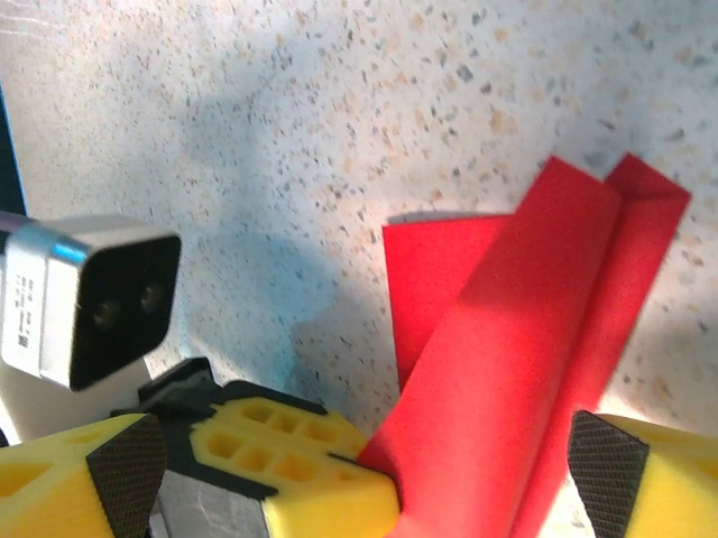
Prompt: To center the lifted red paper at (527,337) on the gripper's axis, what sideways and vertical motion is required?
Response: 37 mm to the right, 15 mm up

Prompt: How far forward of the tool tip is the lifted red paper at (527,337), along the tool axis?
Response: Roughly 15 mm

